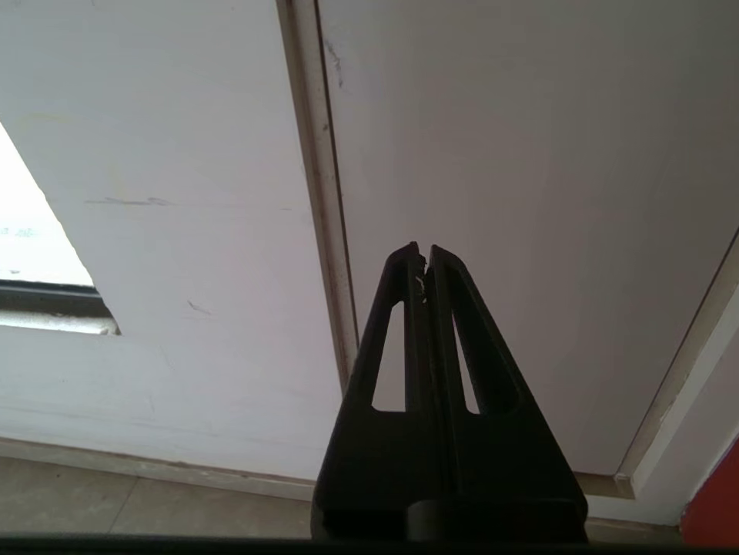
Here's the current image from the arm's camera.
**Question:** Which is more close to camera, the surface at x=28, y=476 or the surface at x=638, y=313?
**Answer:** The surface at x=638, y=313.

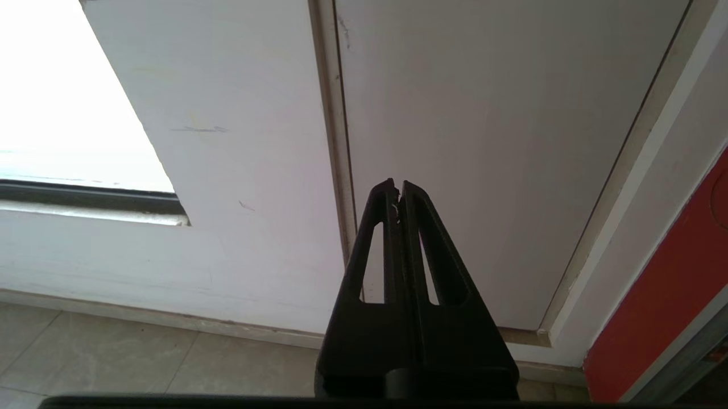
**Question:** Which is more close to camera, the surface at x=389, y=147 or the surface at x=564, y=271?
**Answer:** The surface at x=389, y=147.

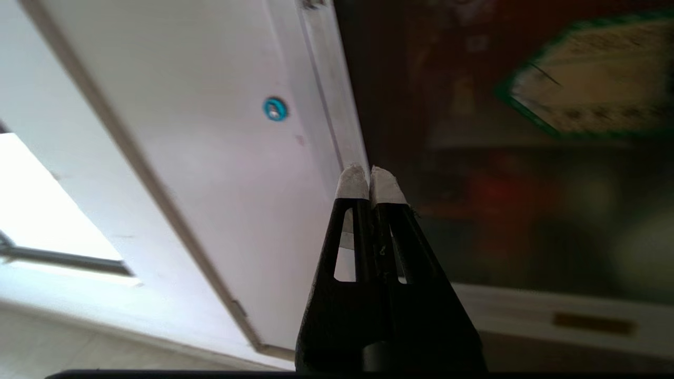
**Question:** Which is more close to camera, the surface at x=167, y=274 or the surface at x=446, y=146?
**Answer:** The surface at x=446, y=146.

